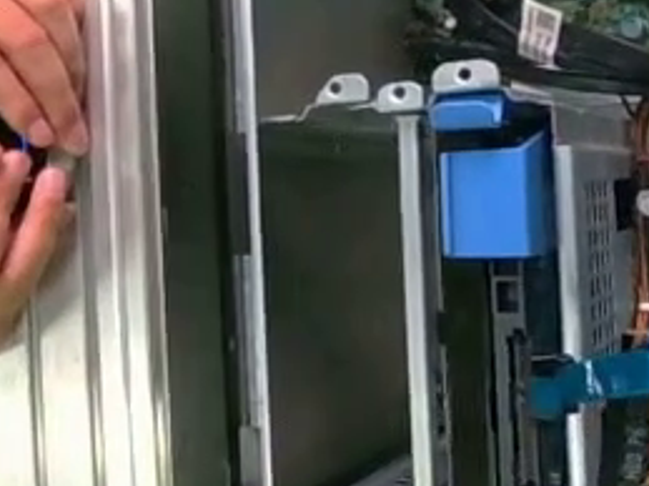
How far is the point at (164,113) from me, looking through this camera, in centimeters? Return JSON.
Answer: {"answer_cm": 26.6}
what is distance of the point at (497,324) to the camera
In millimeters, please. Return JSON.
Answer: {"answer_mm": 245}
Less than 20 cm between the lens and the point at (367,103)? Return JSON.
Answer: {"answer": false}
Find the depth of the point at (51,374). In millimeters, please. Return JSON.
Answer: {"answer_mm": 535}
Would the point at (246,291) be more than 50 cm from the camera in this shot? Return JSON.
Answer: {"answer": false}
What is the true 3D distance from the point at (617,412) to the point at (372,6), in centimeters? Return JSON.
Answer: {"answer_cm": 19.8}
